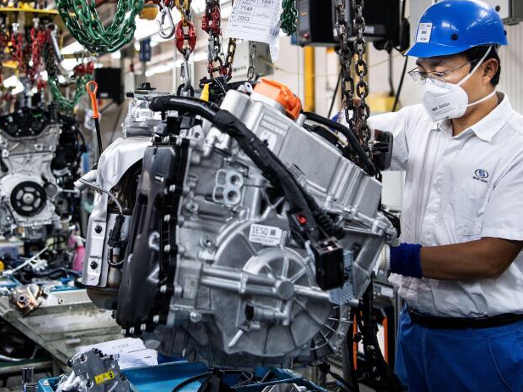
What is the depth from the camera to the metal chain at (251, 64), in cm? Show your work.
Edge pixels: (251, 41), (251, 81)
True size parallel to the image plane ≈ 14.4 cm
Apparent size = 81 - 41 = 40 px
Focal length ≈ 690 px
Depth = focal length · true size / apparent size = 690 · 14.4 / 40 = 248.4 cm
